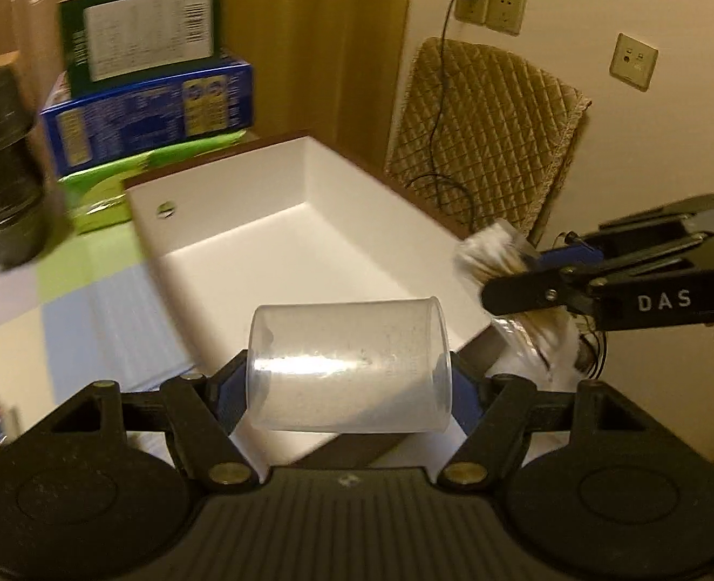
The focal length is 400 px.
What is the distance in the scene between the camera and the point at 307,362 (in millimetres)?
132

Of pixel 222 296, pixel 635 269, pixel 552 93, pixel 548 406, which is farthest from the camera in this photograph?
pixel 552 93

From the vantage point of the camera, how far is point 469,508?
0.178ft

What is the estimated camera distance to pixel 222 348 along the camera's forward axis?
376 mm

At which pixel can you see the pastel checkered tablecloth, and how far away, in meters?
[60, 316], 0.368 meters

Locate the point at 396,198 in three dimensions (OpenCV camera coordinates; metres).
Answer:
(0.041, -0.095, 0.406)

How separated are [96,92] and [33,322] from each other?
0.28 meters

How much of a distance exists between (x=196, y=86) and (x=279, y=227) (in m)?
0.22

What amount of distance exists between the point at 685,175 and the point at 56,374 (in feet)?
3.32

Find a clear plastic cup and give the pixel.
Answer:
(348, 365)

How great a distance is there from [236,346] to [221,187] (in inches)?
7.68

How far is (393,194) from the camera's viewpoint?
1.337 ft

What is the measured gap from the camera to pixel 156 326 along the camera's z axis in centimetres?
38.6

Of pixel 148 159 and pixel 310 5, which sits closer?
pixel 148 159

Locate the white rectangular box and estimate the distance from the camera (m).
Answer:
(303, 219), 0.535 m

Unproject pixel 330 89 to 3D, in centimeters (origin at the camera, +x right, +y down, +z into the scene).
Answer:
(-6.0, -45.5, 83.4)

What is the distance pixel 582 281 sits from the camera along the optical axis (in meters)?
0.14

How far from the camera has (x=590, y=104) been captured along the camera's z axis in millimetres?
618

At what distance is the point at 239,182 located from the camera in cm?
46.3

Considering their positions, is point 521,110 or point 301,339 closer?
point 301,339
